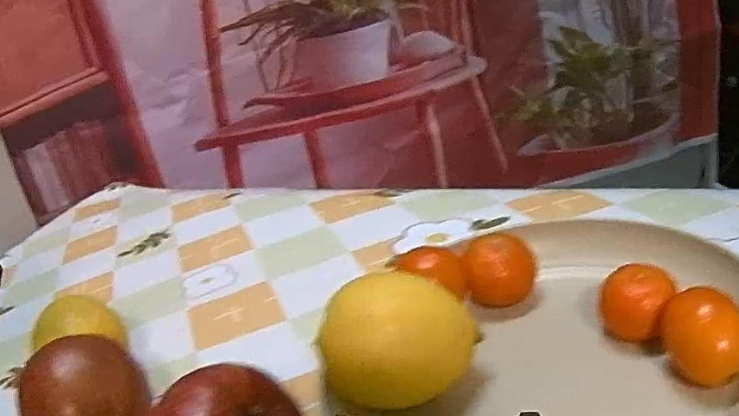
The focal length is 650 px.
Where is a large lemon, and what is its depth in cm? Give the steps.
Position in the image: (396, 337)
Edges: (322, 324), (470, 361)
Apparent span = √((470 - 322)² + (361 - 324)²) = 153 px
Actual span ≈ 6.1 cm
Depth = focal length · actual span / apparent span = 650 · 6.1 / 153 = 25.9 cm
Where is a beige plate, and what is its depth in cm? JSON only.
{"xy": [544, 357], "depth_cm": 28.2}
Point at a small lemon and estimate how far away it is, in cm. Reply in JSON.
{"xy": [75, 314], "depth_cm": 30.4}
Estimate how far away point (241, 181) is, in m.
0.942
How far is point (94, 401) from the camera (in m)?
0.245
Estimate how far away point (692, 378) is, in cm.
23.6
